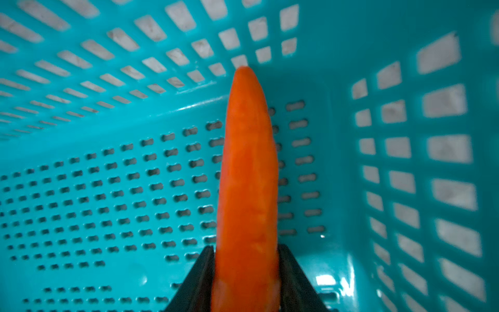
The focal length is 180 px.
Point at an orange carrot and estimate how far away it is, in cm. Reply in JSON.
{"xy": [247, 282], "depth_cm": 6.7}
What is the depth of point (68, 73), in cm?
8.2
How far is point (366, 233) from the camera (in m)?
0.094
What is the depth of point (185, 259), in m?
0.116
